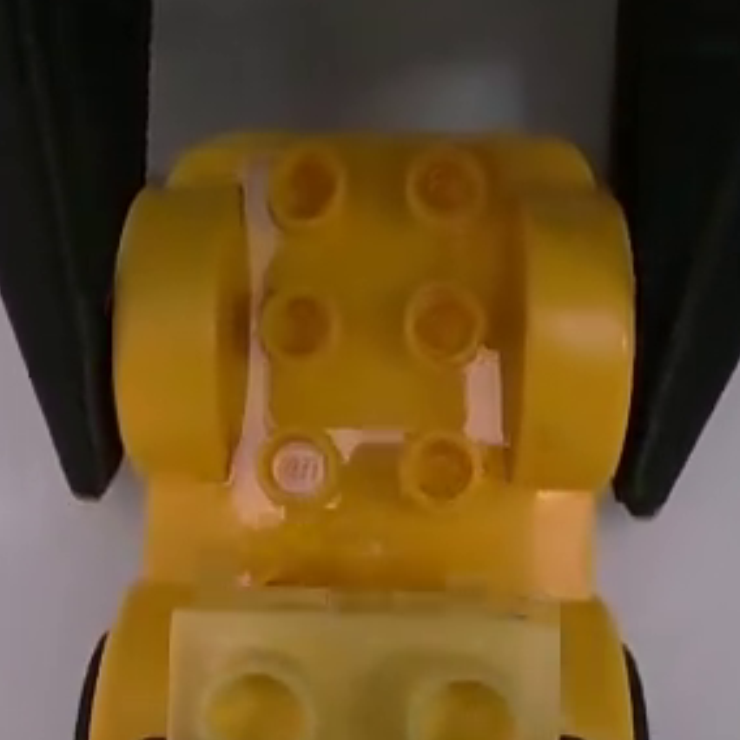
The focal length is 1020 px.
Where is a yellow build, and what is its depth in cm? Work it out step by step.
Position in the image: (376, 329)
Edges: (134, 590), (592, 590)
Size in the image = 592 - 134 = 458 px
Physical size: about 5.2 cm
Distance = focal length * physical size / size in the image = 1020 * 5.2 / 458 = 11.6 cm
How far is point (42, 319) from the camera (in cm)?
10.6
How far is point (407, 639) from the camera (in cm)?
8.9
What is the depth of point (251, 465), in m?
0.113
